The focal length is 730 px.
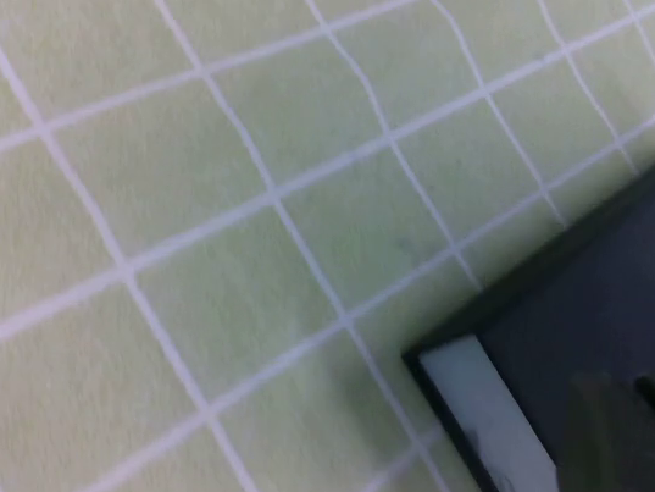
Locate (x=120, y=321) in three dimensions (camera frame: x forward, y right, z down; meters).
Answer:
(0.184, -0.052, 0.019)

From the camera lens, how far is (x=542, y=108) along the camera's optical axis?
0.275m

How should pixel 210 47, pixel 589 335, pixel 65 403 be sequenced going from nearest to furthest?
pixel 65 403
pixel 589 335
pixel 210 47

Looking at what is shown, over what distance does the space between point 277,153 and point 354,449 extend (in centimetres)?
8.8

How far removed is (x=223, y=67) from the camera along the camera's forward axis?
0.727ft

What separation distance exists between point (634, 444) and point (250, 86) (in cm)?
16.5

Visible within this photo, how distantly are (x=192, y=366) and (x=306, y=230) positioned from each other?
5.4 cm

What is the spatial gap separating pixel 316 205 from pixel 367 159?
2.6 centimetres

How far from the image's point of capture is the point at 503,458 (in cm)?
19.5

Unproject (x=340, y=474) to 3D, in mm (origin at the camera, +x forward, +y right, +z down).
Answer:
(194, 4, 61)

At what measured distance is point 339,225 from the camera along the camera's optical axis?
0.221 meters

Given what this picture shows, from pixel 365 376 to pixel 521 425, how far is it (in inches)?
1.82

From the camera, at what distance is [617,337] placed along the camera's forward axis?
198mm

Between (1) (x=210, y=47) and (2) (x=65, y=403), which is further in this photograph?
(1) (x=210, y=47)

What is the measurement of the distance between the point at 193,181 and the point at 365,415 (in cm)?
8.1

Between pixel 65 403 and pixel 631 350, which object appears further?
pixel 631 350

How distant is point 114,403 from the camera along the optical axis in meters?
0.177

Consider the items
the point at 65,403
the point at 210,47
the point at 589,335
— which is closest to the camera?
the point at 65,403

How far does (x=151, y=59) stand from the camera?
0.213 m

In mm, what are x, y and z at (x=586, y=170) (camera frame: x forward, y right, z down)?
(273, 96, -28)

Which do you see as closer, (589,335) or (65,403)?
(65,403)

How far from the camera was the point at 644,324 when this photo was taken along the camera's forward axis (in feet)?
0.670

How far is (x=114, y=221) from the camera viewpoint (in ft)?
0.631
